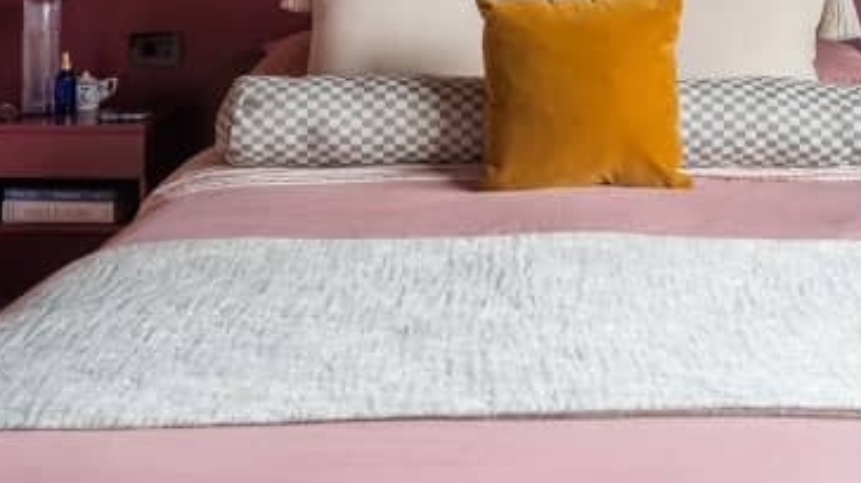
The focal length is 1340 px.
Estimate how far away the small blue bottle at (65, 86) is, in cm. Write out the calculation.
Edges: (66, 52), (63, 121)
Real span ≈ 17.0 cm
Span in the image = √((66 - 63)² + (121 - 52)²) = 69 px
Distance = focal length · real span / span in the image = 1340 · 17.0 / 69 = 330.1 cm
